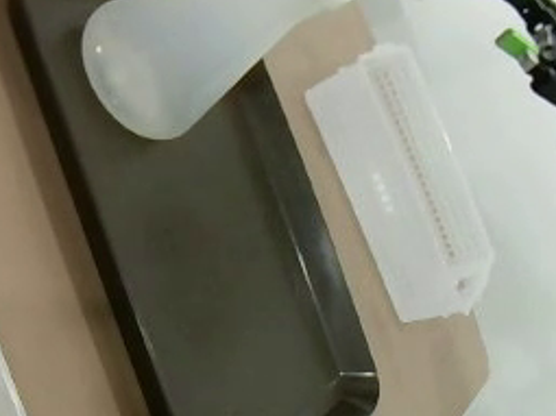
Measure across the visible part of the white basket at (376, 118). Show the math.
Real span ≈ 28.0 cm
Opposite edges: (354, 63), (458, 313)
Apparent span = √((458 − 354)² + (313 − 63)²) = 271 px
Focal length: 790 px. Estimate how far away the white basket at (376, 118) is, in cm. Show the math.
Distance from the camera = focal length × real span ÷ apparent span = 790 × 28.0 ÷ 271 = 81.6 cm
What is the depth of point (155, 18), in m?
0.47
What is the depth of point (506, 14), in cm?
147.1
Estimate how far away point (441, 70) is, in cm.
158.0
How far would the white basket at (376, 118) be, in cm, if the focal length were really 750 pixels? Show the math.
Distance from the camera = focal length × real span ÷ apparent span = 750 × 28.0 ÷ 271 = 77.5 cm
